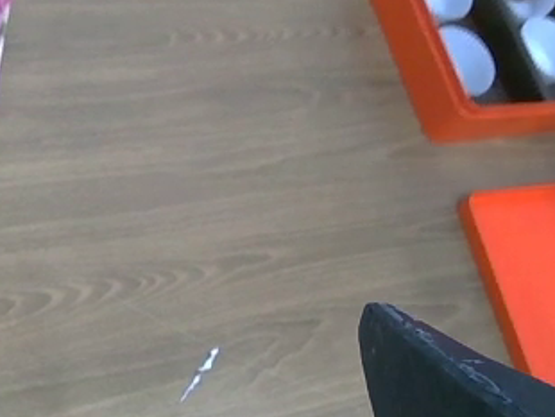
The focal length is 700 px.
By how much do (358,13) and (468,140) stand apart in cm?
16.0

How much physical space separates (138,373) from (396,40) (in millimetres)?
402

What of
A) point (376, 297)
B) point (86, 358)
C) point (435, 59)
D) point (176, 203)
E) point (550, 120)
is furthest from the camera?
point (550, 120)

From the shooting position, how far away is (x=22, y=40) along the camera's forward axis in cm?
54.2

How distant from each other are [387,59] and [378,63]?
0.44 inches

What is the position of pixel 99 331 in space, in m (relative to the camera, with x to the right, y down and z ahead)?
(-0.124, 0.086, 0.473)

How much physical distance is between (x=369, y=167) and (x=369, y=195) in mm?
28

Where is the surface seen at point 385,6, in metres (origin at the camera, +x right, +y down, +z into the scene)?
(0.100, -0.191, 0.695)

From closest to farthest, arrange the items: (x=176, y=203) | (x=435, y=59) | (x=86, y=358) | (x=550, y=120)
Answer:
(x=86, y=358) → (x=176, y=203) → (x=435, y=59) → (x=550, y=120)

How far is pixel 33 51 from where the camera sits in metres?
0.541

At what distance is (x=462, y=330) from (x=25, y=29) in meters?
0.432

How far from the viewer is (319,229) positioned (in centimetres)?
58.2

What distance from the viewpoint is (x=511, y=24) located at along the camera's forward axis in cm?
71.0

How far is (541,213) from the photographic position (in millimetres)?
685

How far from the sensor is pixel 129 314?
487 millimetres

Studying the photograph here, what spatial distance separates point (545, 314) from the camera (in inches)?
25.15

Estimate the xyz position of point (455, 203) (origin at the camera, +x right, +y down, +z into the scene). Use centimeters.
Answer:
(15.4, -0.4, 65.1)

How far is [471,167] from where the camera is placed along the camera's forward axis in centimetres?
67.7

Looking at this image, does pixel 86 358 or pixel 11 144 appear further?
pixel 11 144

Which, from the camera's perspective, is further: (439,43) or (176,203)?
(439,43)

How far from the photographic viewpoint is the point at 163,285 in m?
0.507

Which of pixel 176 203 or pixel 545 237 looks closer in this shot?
pixel 176 203

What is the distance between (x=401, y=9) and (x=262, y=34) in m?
0.134
